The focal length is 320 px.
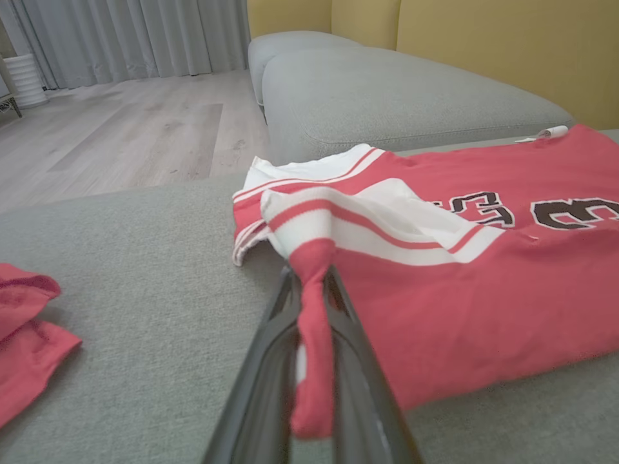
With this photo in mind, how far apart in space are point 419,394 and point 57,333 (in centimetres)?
17.5

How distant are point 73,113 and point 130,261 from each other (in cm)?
260.0

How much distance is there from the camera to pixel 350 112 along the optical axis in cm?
57.0

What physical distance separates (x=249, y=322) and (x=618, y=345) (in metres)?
0.177

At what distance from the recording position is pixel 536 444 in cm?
11.2

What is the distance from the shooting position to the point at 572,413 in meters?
0.120

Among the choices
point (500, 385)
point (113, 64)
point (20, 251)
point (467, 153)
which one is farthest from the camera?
point (113, 64)

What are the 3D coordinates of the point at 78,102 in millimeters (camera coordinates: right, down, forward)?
(-1793, -1011, 2421)

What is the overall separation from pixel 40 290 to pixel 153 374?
8.4cm

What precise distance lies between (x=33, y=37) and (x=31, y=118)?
49.31 inches

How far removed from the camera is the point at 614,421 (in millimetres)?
116

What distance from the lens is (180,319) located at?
0.168m

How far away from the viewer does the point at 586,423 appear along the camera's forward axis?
0.116m

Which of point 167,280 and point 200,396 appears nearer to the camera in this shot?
point 200,396

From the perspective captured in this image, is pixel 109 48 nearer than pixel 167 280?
No

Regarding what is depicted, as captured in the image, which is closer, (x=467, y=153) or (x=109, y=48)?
(x=467, y=153)

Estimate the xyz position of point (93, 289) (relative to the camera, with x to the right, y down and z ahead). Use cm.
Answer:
(-13.5, 3.6, 19.2)

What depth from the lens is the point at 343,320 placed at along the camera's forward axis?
0.247 ft

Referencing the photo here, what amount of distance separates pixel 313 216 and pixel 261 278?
102mm

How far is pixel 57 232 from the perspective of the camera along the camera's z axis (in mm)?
262

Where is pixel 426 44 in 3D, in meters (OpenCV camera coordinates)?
(0.429, -0.690, 1.168)

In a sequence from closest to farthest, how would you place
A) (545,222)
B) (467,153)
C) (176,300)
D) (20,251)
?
(176,300) < (545,222) < (20,251) < (467,153)

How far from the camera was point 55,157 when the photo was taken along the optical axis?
145.7 cm
